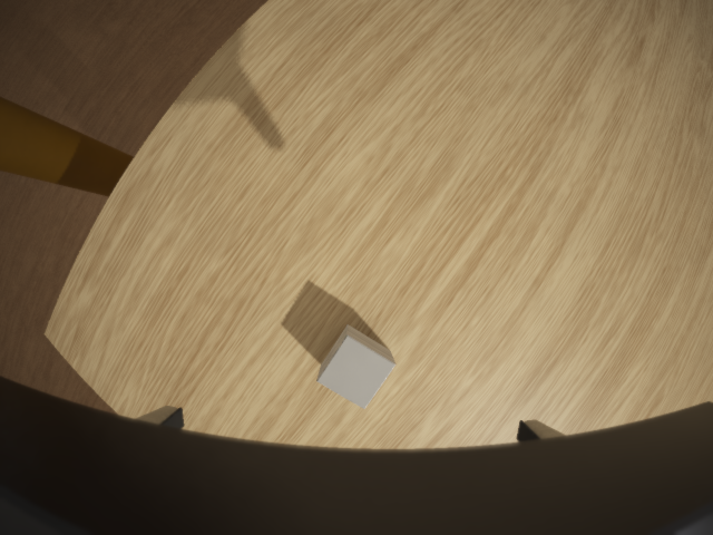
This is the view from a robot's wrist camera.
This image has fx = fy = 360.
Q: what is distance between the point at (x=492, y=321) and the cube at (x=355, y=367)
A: About 10cm.
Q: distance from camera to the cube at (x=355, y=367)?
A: About 20cm.
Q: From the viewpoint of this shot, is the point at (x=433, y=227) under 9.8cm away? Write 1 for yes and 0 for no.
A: 0
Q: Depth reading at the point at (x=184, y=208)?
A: About 22cm.
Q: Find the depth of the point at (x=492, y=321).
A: About 23cm.
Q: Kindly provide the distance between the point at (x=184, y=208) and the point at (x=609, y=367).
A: About 34cm.
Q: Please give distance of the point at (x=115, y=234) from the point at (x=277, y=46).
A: About 18cm.
